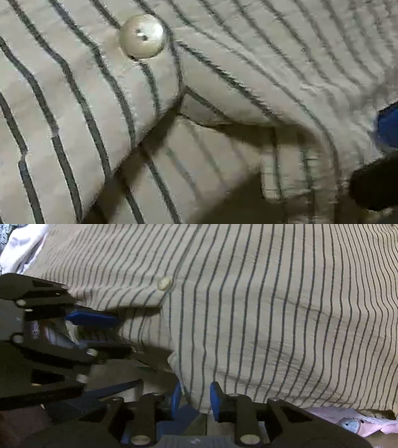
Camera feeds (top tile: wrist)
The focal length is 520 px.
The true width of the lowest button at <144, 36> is 1.9 centimetres.
